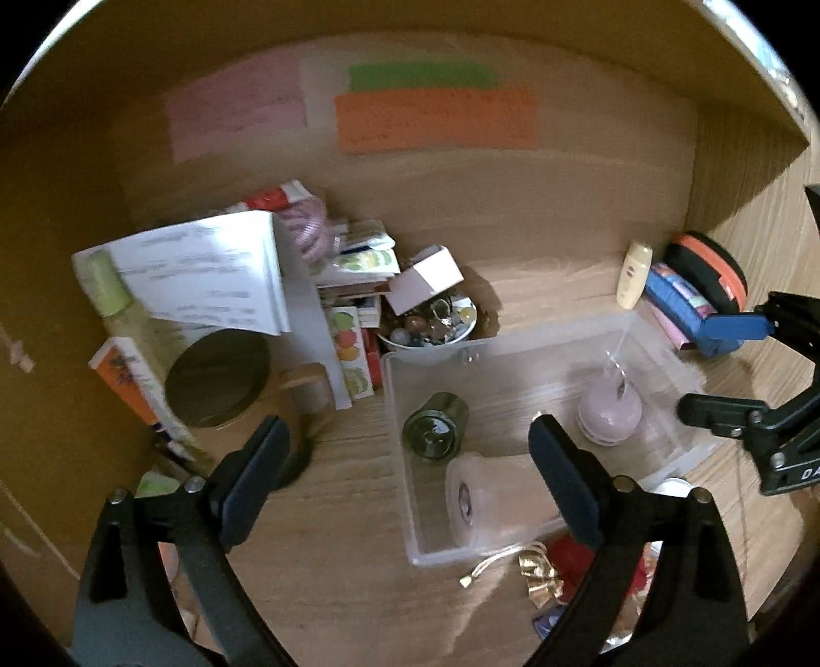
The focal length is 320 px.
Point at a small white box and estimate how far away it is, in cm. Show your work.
Location: (426, 277)
Opposite edges: (387, 300), (455, 262)
Size in the image = sqrt((455 - 387)^2 + (300 - 262)^2) = 78 px
True size ≈ 7.0 cm
Depth = focal length * true size / size in the image = 320 * 7.0 / 78 = 28.7 cm
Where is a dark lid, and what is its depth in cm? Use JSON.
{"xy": [218, 377], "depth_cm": 18.4}
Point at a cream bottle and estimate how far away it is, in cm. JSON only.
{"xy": [633, 275], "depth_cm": 35.7}
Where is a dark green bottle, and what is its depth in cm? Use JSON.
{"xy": [436, 429], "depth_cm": 20.1}
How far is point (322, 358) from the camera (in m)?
0.254
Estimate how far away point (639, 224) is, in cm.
35.3
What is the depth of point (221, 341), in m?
0.211
